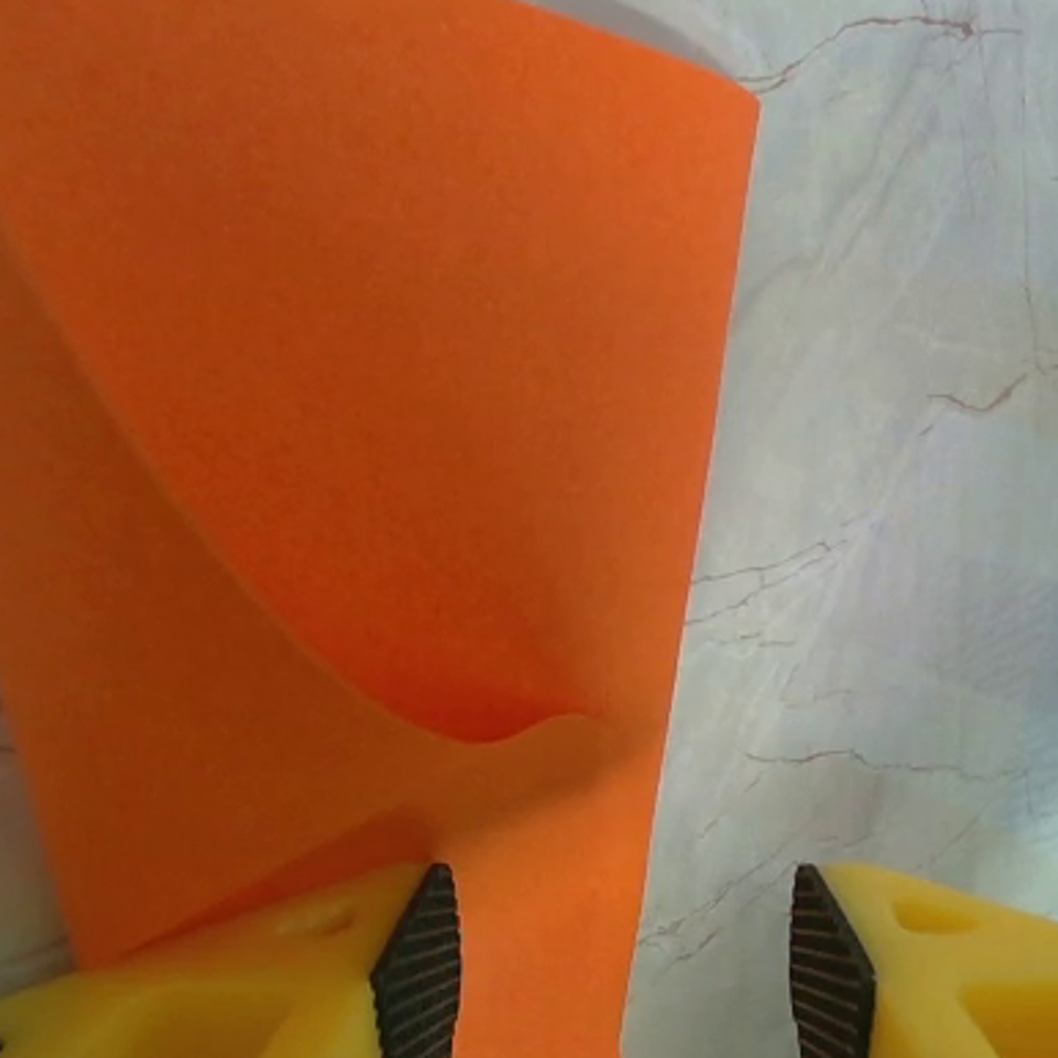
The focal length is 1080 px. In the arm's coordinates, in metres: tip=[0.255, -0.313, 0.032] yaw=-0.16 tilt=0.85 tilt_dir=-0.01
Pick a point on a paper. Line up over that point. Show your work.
Paper: at (354, 343)
Where the gripper would land: (525, 860)
Error right in the picture ≈ -0.013 m
Error up in the picture ≈ 0.051 m
Picture right, in the arm's axes = (cos(yaw), sin(yaw)) = (cos(-0.16), sin(-0.16)) = (0.987, -0.159)
Picture up, in the arm's axes = (-sin(yaw), cos(yaw)) = (0.159, 0.987)
Move = error right × picture right + error up × picture up = -0.013 × (0.987, -0.159) + 0.051 × (0.159, 0.987) = (-0.005, 0.052) m
Target = tip + move = (0.255, -0.313) + (-0.005, 0.052) = (0.250, -0.261) m
Length of the move = √((-0.005)² + 0.052²) = 0.052 m
Already lined up (within 0.02 m)? 0.052 ≥ 0.02, so no
